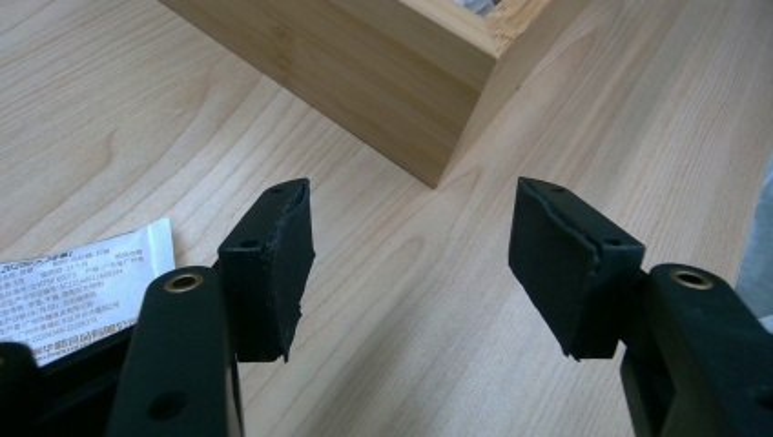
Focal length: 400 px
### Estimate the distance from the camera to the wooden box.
roughly 139 millimeters

